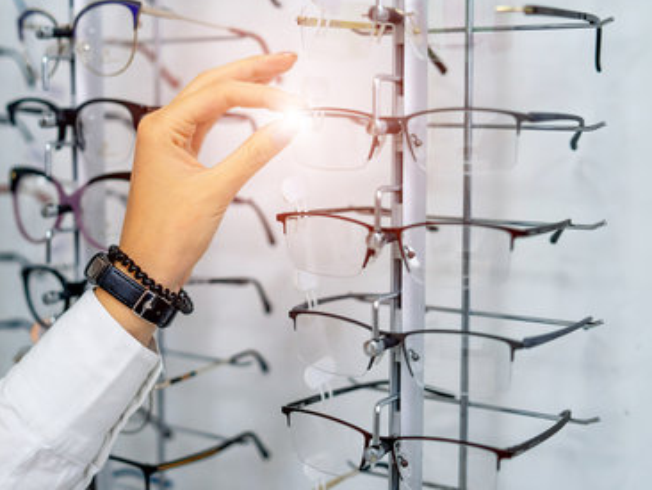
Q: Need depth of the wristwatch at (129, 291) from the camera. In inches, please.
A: 21.2 inches
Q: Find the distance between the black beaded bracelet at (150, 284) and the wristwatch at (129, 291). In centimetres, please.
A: 1.1 centimetres
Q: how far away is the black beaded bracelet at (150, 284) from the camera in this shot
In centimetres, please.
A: 54.3 centimetres
